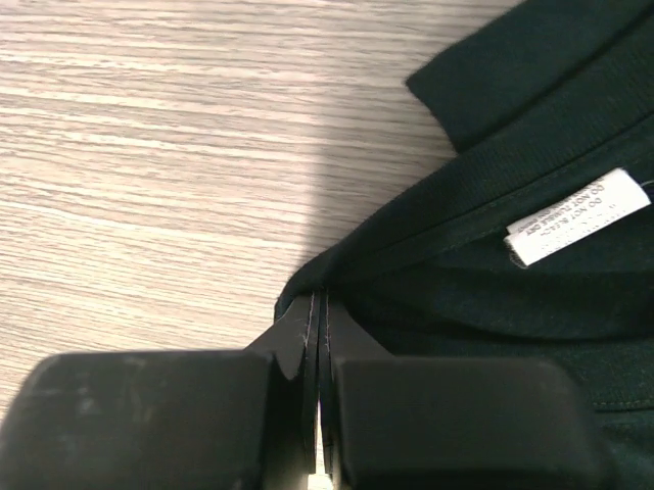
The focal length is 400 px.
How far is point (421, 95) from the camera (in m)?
0.122
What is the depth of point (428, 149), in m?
0.128
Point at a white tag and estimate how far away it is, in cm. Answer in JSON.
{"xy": [576, 216], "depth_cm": 11.7}
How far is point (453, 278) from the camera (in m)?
0.135
